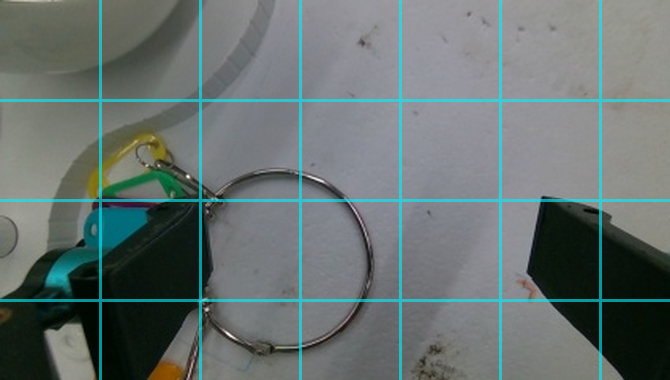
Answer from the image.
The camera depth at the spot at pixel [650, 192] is 15.0 cm.
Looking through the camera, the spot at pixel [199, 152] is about 17.3 cm away.
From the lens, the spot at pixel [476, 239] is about 15.6 cm away.
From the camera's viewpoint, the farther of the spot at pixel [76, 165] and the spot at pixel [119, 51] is the spot at pixel [76, 165].
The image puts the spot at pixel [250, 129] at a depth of 17.2 cm.
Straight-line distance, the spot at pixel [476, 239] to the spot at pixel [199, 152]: 14.0 cm.
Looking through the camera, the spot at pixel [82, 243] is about 16.6 cm away.
